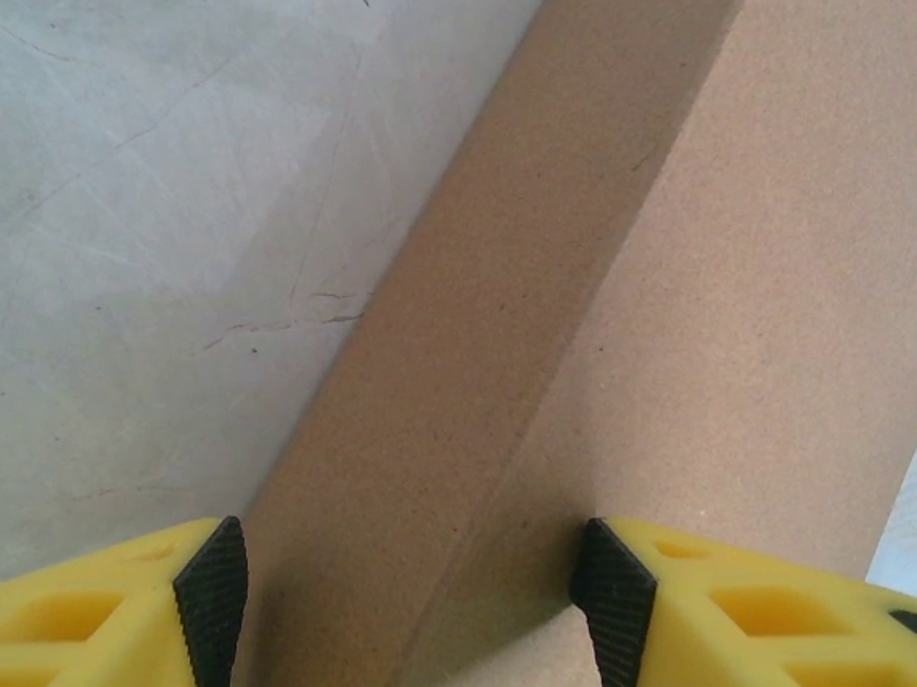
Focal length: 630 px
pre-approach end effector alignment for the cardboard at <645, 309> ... 34 millimeters right / 33 millimeters up
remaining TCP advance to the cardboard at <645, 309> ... 14 millimeters
